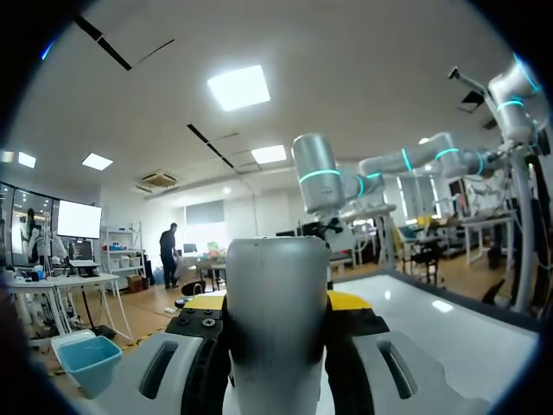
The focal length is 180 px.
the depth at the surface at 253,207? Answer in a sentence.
I'd estimate 499 centimetres.
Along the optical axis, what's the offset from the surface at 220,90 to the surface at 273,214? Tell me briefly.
By about 336 centimetres.
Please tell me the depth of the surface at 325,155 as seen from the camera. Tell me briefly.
Around 40 centimetres.
